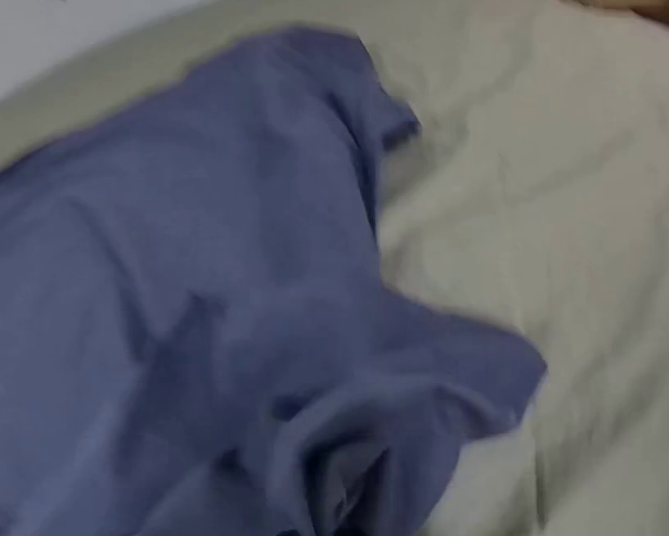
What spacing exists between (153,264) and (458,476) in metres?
0.197

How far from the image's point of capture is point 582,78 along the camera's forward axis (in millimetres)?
321

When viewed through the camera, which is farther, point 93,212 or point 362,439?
point 93,212

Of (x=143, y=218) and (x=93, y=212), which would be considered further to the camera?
(x=93, y=212)

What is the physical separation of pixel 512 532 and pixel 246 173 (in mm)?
238

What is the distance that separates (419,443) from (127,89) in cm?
58.0

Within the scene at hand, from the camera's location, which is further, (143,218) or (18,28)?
(18,28)

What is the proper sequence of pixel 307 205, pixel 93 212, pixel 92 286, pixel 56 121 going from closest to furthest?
pixel 307 205
pixel 92 286
pixel 93 212
pixel 56 121

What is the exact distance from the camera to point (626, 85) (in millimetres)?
305

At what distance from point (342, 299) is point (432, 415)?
65 millimetres

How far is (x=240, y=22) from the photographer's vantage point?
645 mm

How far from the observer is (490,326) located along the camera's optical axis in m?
0.179

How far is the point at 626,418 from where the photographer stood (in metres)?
0.141

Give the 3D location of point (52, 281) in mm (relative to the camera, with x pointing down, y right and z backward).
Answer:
(4, -190, -277)

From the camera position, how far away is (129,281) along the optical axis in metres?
0.251

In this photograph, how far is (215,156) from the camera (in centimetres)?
30.5

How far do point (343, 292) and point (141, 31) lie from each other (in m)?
0.956

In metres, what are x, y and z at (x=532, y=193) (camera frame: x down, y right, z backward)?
(-0.042, 0.105, -0.235)

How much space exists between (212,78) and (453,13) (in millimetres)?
290

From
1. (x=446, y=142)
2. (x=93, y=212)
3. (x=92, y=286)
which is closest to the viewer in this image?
(x=92, y=286)

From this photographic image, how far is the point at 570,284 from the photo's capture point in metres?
0.189

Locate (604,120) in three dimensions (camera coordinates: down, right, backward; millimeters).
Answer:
(-105, 181, -274)

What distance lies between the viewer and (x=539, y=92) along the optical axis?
31.2 centimetres
